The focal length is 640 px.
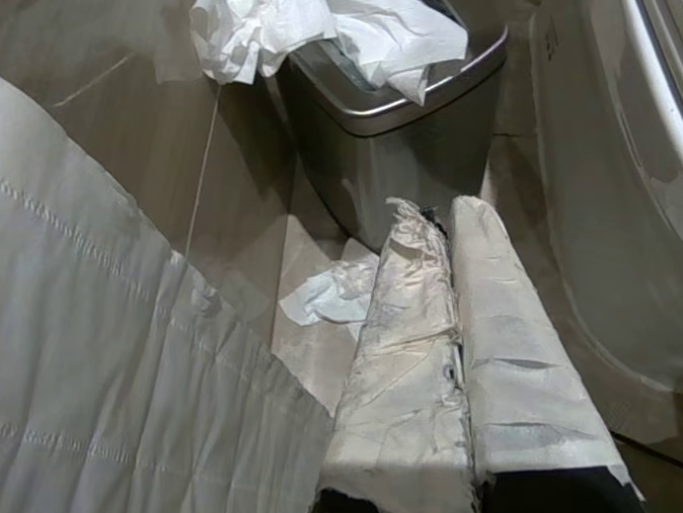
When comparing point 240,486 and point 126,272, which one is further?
point 240,486

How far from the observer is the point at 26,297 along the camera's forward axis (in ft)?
0.526

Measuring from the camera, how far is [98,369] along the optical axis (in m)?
0.196

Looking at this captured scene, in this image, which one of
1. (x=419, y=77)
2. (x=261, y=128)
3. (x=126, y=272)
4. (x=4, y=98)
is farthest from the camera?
(x=261, y=128)

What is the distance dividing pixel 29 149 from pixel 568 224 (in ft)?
2.207

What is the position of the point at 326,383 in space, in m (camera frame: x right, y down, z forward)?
(-0.016, 0.147, 0.744)

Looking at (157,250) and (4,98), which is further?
(157,250)

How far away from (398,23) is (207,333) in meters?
0.390

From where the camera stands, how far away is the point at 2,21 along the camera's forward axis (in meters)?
0.268

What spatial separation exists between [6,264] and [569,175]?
68.0 centimetres

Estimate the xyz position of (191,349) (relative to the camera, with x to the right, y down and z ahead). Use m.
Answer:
(-0.061, 0.039, 0.269)

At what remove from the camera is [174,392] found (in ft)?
0.839

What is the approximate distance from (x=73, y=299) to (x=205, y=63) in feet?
1.225

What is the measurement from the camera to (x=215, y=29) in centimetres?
51.2

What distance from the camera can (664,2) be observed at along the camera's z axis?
0.355 metres

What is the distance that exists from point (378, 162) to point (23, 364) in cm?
45.4

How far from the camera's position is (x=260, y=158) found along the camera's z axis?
27.78 inches

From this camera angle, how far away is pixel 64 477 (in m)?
0.184

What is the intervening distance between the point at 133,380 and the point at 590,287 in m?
0.589

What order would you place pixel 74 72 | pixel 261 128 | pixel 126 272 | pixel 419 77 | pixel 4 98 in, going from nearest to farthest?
pixel 4 98
pixel 126 272
pixel 74 72
pixel 419 77
pixel 261 128

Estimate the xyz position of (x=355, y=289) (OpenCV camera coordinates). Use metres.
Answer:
(0.019, 0.040, 0.780)

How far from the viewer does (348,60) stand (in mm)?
563

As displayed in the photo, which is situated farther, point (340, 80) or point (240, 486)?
point (340, 80)
